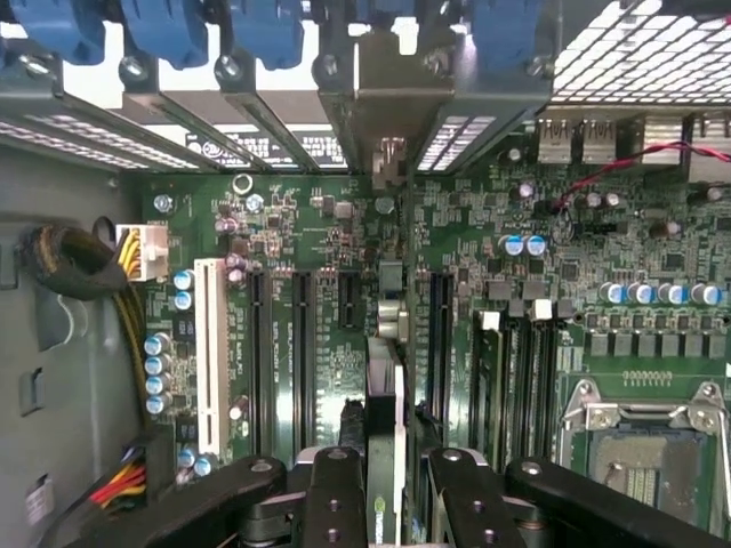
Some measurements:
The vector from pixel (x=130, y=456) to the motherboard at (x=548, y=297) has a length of 193 millimeters.
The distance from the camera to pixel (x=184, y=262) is 205 millimeters.
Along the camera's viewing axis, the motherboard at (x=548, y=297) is 201 millimeters out.
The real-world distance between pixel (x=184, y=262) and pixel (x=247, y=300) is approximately 34 millimeters.
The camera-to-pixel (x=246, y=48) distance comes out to 83 millimeters.
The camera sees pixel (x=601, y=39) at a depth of 108 millimeters.
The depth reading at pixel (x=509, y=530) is 74 millimeters.
